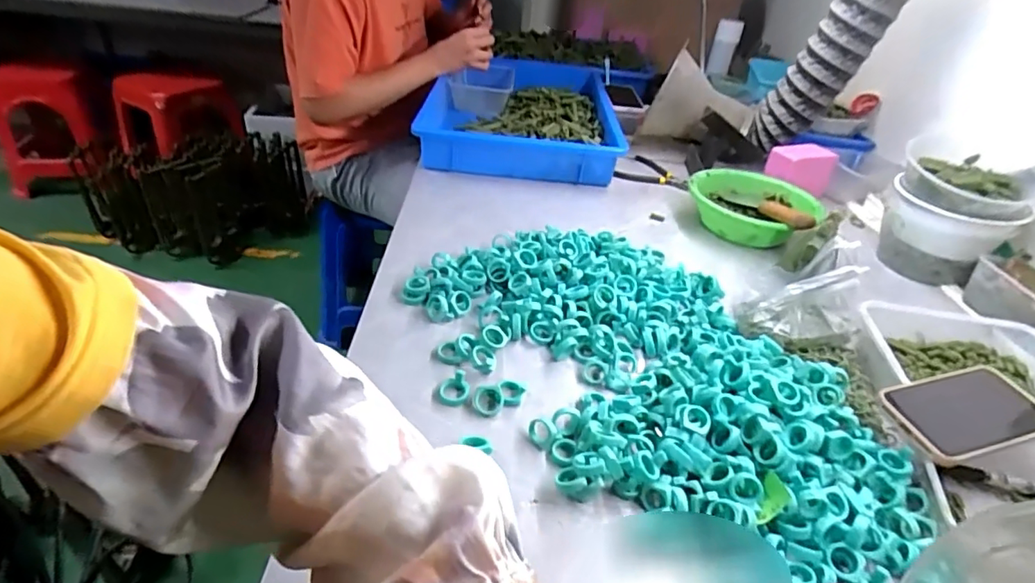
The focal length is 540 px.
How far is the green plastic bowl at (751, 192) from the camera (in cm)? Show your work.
Edge pixels: (688, 188), (826, 216)
Real size: about 23.1 cm
Apparent size = sqrt((826 - 688)^2 + (216 - 188)^2) = 141 px
Depth = focal length * real size / apparent size = 540 * 23.1 / 141 = 88.5 cm
